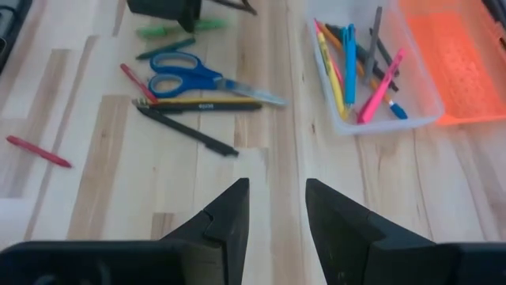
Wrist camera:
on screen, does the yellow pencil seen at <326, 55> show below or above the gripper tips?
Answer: Above.
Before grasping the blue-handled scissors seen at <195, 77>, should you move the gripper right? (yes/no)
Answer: No.
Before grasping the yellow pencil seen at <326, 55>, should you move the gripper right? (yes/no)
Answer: Yes.
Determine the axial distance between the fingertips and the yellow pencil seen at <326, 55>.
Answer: Approximately 28.2 centimeters.
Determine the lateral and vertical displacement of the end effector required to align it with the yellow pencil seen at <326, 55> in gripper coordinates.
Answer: Right: 8.9 centimeters / up: 4.7 centimeters.
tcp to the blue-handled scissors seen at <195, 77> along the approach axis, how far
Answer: Approximately 26.2 centimeters.
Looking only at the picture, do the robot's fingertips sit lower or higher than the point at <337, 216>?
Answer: Higher.
